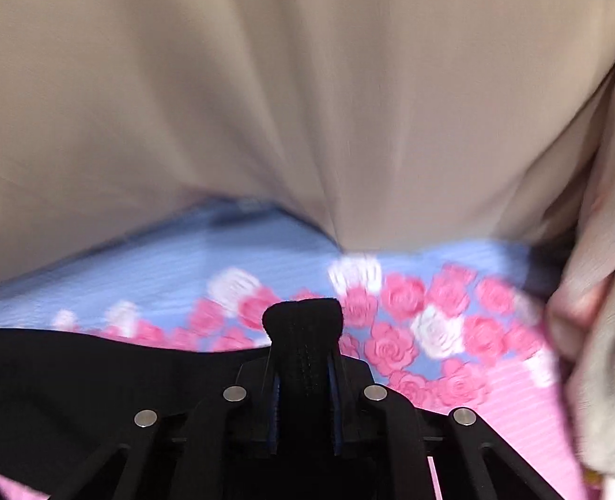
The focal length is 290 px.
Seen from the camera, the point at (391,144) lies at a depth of 12.5 centimetres.
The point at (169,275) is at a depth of 21.6 centimetres.
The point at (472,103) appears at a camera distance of 10.1 centimetres.
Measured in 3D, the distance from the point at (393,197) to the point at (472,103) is 6.9 centimetres.
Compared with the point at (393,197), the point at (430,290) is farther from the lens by 3.4 centimetres.
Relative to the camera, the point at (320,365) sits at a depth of 9.4 centimetres.
